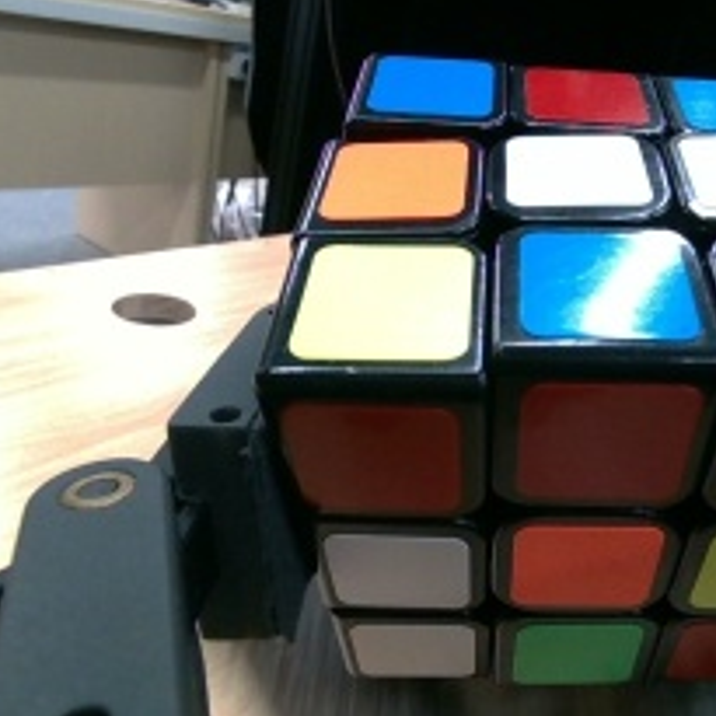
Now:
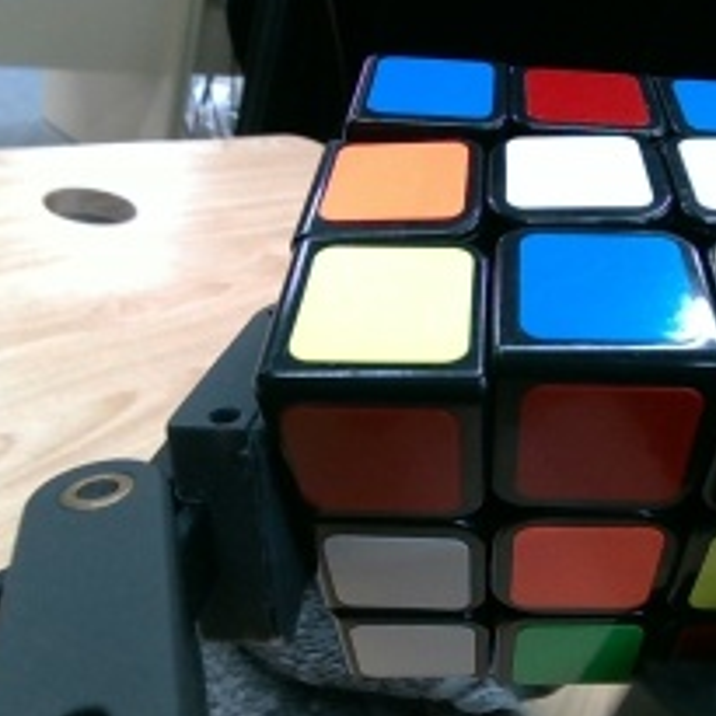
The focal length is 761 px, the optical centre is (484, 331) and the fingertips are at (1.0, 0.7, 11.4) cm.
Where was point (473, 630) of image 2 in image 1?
[640, 626]
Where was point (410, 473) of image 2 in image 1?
[559, 462]
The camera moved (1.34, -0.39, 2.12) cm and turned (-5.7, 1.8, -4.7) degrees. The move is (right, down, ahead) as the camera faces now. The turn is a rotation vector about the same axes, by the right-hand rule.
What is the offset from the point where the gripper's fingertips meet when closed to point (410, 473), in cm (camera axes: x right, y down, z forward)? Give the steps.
Same point in image 1: (559, 462)
Lens distortion: small
With the camera's turn undone = (559, 462) rotated by (5.7, -1.8, 4.7) degrees = (526, 390)
Disparity in x = 526 − 410 = 116 px
Pixels from centre = 526 − 484 = 42 px
Depth = (focal length × move right − pixels from centre × move ahead) ÷ disparity = (761 × 1.34 − 42 × 2.12) ÷ 116 = (1019.74 − 89.04) ÷ 116 = 930.7 ÷ 116 = 8.0 cm
Right of the camera = (x − centre x) × depth ÷ focal length = (410 − 484) × 8.0 ÷ 761 = -0.8 cm
Down from the camera = (y − centre y) × depth ÷ focal length = (473 − 331) × 8.0 ÷ 761 = 1.5 cm
From the fingertips = (right, down, depth) − fingertips = (-0.8, 1.5, 8.0) − (1.0, 0.7, 11.4) = (-1.8, 0.8, -3.4) cm
Between the fingers? maybe
